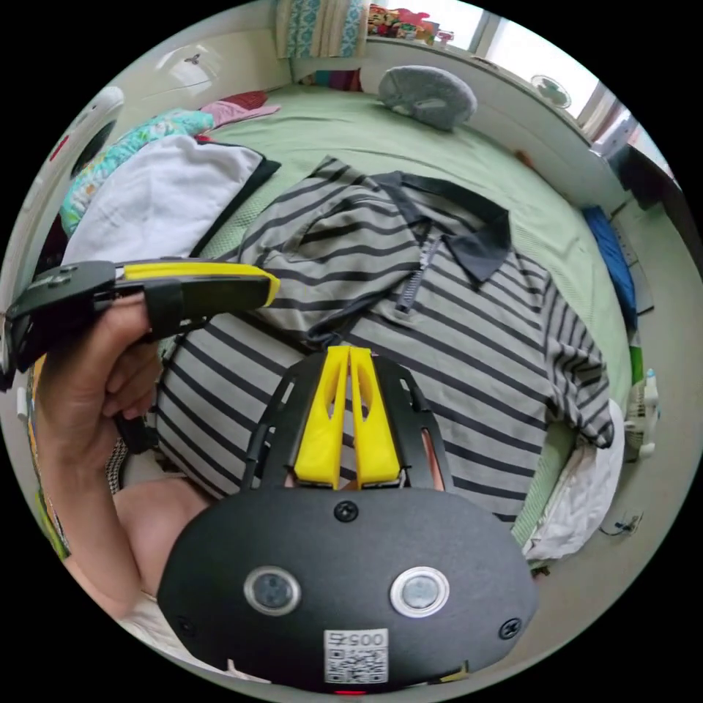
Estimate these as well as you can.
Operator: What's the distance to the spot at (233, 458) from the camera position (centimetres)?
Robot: 18 cm
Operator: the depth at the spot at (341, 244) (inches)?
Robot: 9 in
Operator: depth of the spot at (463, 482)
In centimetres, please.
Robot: 19 cm
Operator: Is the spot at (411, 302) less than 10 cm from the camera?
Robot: no
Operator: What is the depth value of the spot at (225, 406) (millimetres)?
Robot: 192 mm
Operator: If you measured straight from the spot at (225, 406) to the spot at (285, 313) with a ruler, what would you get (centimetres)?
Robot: 12 cm
